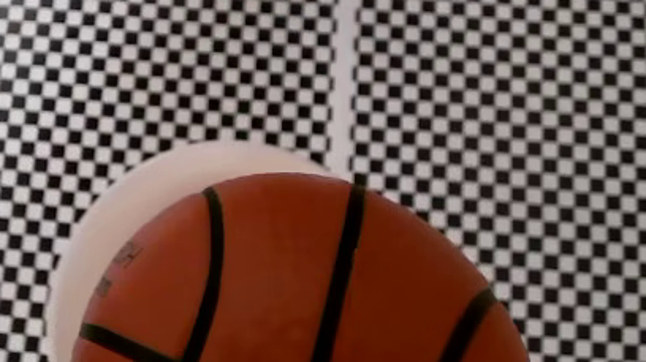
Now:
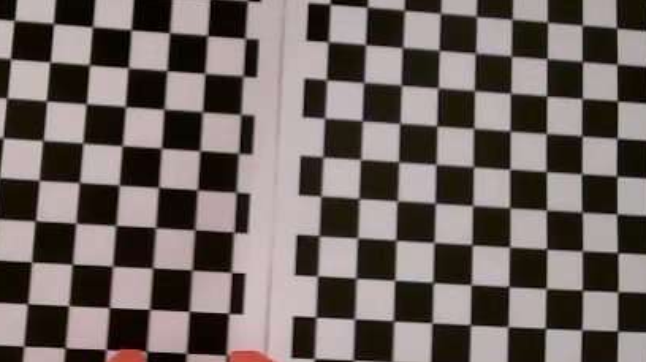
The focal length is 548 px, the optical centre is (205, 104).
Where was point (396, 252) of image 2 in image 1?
out of view
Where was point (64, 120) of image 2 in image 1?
out of view
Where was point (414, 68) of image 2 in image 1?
out of view
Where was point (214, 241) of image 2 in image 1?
out of view
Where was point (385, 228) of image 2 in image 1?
out of view
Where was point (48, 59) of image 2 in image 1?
out of view
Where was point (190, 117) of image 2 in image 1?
out of view
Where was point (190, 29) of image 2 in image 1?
out of view
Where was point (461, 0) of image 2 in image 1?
out of view
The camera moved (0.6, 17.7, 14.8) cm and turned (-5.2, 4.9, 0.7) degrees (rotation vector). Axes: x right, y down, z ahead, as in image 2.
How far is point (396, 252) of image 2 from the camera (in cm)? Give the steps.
Same point in image 1: out of view, so can't triangulate
Depth: about 10.0 cm
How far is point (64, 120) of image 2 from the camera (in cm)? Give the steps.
Same point in image 1: out of view, so can't triangulate
Depth: about 9.8 cm
